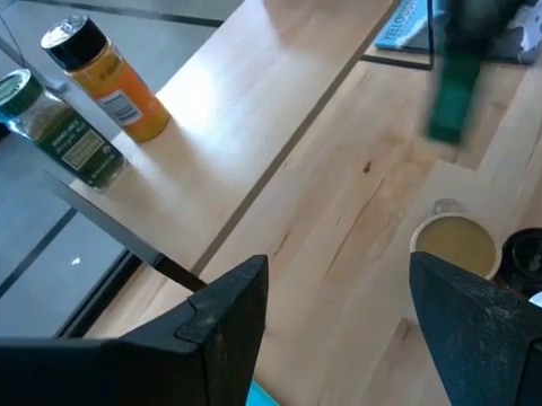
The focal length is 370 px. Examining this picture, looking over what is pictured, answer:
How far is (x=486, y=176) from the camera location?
37.4cm

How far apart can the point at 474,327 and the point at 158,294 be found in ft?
1.429

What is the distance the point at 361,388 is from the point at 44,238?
2.012 meters

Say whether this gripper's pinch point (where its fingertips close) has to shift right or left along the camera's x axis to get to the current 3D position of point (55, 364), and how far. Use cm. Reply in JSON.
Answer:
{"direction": "left", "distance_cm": 4.0}

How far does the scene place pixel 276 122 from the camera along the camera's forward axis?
0.321 metres

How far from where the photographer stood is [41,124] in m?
0.301

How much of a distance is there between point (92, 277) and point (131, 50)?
5.826ft

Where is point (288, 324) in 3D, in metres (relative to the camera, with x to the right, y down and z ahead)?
(0.019, 0.125, 0.375)

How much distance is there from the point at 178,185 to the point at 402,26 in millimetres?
436

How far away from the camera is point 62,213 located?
6.514 ft

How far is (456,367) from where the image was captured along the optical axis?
2.98 inches

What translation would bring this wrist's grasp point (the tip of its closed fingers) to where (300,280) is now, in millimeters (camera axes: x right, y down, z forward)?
(14, 64, 287)

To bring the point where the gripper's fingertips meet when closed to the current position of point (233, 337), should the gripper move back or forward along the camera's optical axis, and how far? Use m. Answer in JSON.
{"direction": "back", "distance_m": 0.035}

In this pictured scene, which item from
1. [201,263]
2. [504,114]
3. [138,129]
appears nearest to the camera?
[201,263]

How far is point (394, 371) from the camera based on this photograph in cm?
31.4

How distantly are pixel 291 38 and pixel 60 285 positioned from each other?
5.647ft

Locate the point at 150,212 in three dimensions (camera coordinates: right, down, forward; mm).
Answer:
(-101, 8, 318)

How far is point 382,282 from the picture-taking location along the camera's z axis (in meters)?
0.360

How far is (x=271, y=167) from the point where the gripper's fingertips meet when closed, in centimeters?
19.8

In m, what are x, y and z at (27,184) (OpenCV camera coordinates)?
(-1.425, -0.109, 2.262)

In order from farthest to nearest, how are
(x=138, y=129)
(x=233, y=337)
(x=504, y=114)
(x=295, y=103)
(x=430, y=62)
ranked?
(x=430, y=62) > (x=504, y=114) > (x=138, y=129) > (x=295, y=103) > (x=233, y=337)

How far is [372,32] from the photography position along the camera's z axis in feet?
1.124

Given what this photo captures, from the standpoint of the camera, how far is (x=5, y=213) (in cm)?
218.0

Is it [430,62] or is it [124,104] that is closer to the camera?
[124,104]

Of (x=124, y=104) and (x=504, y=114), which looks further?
(x=504, y=114)

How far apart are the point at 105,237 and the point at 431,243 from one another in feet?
5.738
